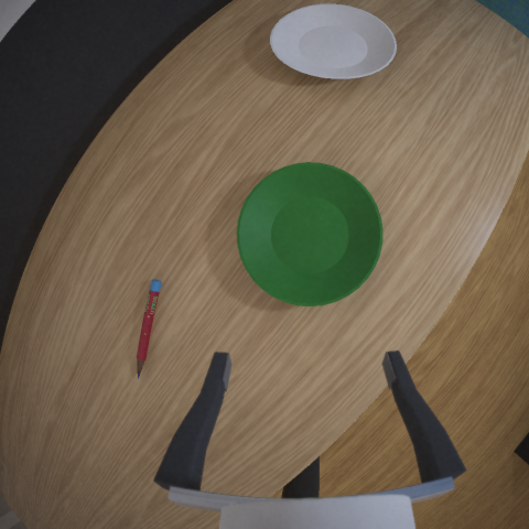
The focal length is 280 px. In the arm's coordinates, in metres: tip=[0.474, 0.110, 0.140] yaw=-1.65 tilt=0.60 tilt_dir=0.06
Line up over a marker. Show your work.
Marker: pixel (148, 323)
Spot straight below the gripper: (312, 319)
Gap right in the picture ≈ -0.192 m
Gap up in the picture ≈ -0.013 m
Picture right, in the arm's axes = (cos(yaw), sin(yaw)) = (cos(-1.65), sin(-1.65)) = (-0.079, -0.997)
Picture up, in the arm's axes = (-sin(yaw), cos(yaw)) = (0.997, -0.079)
Move = gap right · picture right + gap up · picture up = -0.192 · (-0.079, -0.997) + (-0.013) · (0.997, -0.079) = (0.002, 0.192) m
Goal = tip + move = (0.474, 0.110) + (0.002, 0.192) = (0.476, 0.302) m
Length of the move = √(0.002² + 0.192²) = 0.192 m
Lined up before the move (within 0.02 m)? 0.192 ≥ 0.02, so no
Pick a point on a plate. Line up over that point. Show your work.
Plate: pixel (310, 234)
Spot straight below the gripper: (312, 319)
Gap right in the picture ≈ -0.003 m
Gap up in the picture ≈ 0.090 m
Picture right, in the arm's axes = (cos(yaw), sin(yaw)) = (cos(-1.65), sin(-1.65)) = (-0.079, -0.997)
Picture up, in the arm's axes = (-sin(yaw), cos(yaw)) = (0.997, -0.079)
Move = gap right · picture right + gap up · picture up = -0.003 · (-0.079, -0.997) + 0.090 · (0.997, -0.079) = (0.090, -0.004) m
Goal = tip + move = (0.474, 0.110) + (0.090, -0.004) = (0.564, 0.106) m
Length of the move = √(0.090² + (-0.004)²) = 0.090 m
Lined up before the move (within 0.02 m)? 0.090 ≥ 0.02, so no
